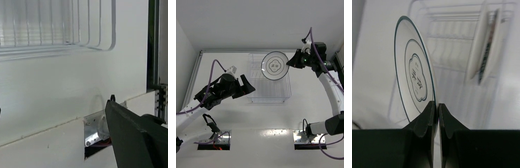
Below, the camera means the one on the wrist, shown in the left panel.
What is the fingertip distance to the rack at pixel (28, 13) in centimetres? Approximately 31.3 centimetres.
